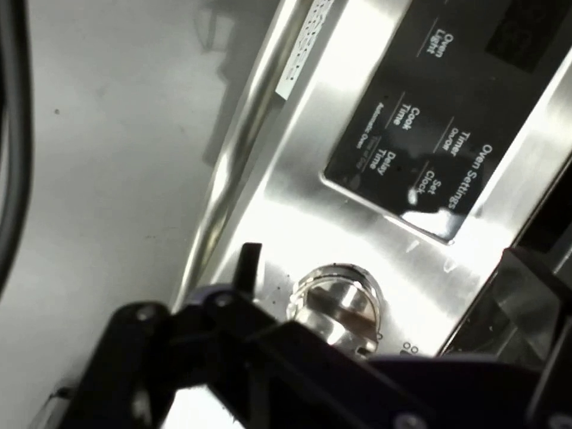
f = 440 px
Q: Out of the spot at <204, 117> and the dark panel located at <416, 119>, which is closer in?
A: The dark panel located at <416, 119>.
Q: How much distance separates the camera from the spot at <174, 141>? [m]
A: 1.141m.
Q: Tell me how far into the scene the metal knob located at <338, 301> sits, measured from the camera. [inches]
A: 8.8in.
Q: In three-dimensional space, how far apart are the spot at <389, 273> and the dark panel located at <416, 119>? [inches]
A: 3.3in.
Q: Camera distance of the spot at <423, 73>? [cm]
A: 21.3cm.
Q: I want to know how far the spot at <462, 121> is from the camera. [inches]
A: 8.5in.
